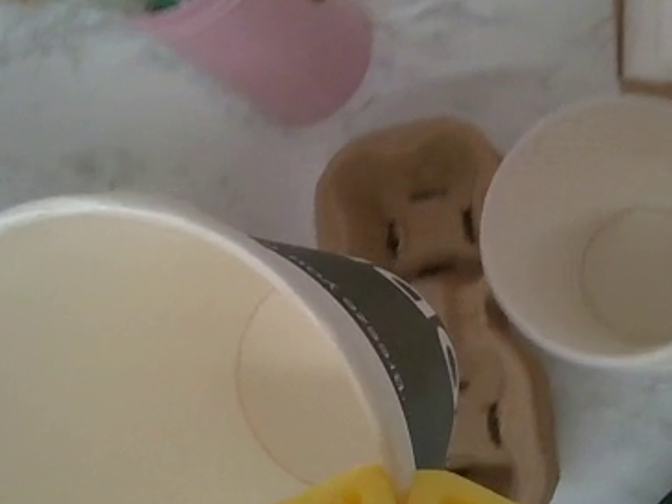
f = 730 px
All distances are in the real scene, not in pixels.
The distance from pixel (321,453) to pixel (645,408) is 275 millimetres.
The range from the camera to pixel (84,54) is 641 millimetres.
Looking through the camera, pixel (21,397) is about 133 millimetres away.
